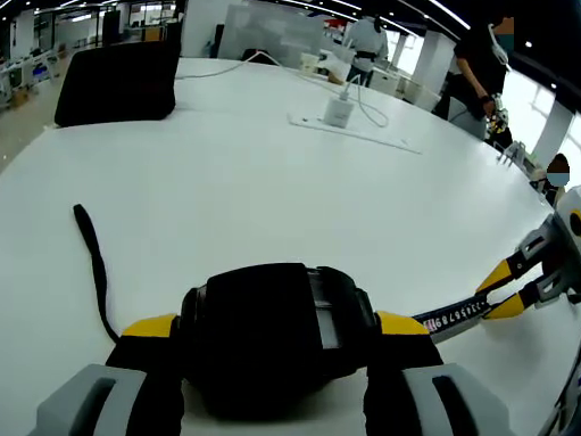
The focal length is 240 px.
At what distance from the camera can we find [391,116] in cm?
65.5

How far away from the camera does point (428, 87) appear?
14.800 feet

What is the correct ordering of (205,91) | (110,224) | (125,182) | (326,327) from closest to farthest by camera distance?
(326,327)
(110,224)
(125,182)
(205,91)

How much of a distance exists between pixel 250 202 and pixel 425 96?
592.0 centimetres

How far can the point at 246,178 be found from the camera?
264 millimetres

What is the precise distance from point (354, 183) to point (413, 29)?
693.5cm

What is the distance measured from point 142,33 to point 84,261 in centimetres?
574.4

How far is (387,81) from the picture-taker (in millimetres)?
2993

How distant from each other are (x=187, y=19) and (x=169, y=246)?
5.090 meters

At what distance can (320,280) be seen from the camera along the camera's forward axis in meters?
0.092

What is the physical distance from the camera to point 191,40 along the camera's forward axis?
338.2 centimetres

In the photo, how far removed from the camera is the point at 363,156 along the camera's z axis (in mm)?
375

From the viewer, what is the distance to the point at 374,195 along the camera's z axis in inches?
11.77

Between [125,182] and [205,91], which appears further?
[205,91]

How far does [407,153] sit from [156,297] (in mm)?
501

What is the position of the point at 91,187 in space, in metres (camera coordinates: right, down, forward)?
(-0.219, -0.031, 0.196)

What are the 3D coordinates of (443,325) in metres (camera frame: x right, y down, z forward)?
(0.138, 0.097, 0.168)

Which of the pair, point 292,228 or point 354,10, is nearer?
point 292,228

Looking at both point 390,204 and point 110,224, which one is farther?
point 390,204

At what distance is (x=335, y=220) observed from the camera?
0.812 ft

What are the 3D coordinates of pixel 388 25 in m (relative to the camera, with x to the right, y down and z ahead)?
(2.718, -5.084, 4.509)

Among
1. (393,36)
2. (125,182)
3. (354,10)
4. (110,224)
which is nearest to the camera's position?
(110,224)

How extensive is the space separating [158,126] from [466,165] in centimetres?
76.5
